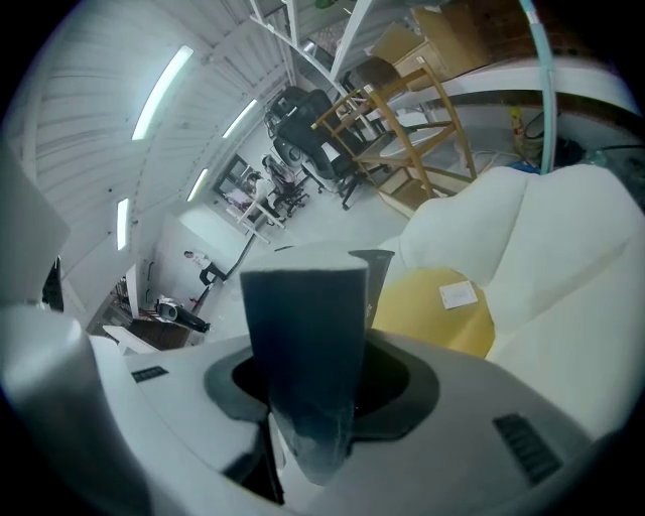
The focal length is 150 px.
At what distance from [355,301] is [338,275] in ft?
0.043

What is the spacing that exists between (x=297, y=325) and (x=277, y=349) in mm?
17

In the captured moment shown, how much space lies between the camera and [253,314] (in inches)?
2.38

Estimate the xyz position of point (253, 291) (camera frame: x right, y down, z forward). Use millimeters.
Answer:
(-29, 15, 60)

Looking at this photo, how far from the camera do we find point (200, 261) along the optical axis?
12.686 feet

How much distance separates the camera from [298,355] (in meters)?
0.061

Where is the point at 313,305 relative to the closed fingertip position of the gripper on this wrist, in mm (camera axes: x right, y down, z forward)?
(3, -33, -47)

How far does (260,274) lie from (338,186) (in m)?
1.849

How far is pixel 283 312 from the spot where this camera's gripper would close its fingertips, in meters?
0.056

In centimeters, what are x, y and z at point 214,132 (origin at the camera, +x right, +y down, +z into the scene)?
(-279.4, -315.4, 274.7)

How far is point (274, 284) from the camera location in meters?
0.060

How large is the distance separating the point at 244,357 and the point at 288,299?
0.045 meters

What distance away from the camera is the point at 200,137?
2507 millimetres

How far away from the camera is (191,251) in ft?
12.066

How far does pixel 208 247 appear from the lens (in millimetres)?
3763

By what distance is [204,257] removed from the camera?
3846mm

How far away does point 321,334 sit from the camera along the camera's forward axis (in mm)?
60

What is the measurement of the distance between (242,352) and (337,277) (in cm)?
6.6

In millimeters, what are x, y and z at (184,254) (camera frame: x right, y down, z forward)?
(-4118, -27, 3609)
